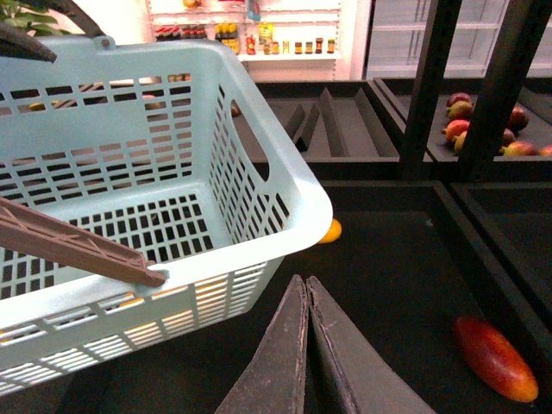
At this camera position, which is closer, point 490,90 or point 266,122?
point 266,122

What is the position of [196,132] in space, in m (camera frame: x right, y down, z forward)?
(-0.102, -0.100, 0.436)

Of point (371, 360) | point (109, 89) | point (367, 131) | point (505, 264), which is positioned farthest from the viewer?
point (367, 131)

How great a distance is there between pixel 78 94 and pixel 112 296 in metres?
0.274

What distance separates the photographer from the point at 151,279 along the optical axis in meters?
0.171

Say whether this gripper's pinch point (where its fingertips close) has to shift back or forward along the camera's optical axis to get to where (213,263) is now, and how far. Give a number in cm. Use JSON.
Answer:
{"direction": "forward", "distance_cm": 9.1}

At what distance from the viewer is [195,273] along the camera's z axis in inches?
7.34

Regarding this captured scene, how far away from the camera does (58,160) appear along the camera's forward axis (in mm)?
389

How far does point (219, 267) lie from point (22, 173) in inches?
13.38

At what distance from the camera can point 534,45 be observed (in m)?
0.609

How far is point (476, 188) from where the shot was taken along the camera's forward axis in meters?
0.747

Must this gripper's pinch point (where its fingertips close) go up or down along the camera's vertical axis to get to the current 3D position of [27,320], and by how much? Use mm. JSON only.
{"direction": "down", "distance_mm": 30}

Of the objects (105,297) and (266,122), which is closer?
(105,297)

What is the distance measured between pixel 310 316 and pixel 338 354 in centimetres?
1.5

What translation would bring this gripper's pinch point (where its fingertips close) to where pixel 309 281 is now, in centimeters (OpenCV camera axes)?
(0.1, -0.3, -0.7)

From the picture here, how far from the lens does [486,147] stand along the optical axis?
0.734 m

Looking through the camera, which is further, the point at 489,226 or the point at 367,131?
the point at 367,131

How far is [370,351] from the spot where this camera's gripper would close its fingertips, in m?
0.033

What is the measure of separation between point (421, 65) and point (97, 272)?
70.4 centimetres

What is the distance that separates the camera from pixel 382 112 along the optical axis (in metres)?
1.121

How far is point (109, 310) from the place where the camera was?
0.224 m

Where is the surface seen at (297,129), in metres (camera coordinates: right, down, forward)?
(0.073, -0.272, 1.148)

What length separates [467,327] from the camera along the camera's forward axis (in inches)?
19.97

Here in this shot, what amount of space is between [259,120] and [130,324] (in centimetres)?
18.8

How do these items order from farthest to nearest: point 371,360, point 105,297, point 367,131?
point 367,131, point 105,297, point 371,360

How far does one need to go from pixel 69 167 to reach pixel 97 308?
0.890 ft

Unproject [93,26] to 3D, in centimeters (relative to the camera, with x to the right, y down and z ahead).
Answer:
(-17.9, -18.1, 33.3)
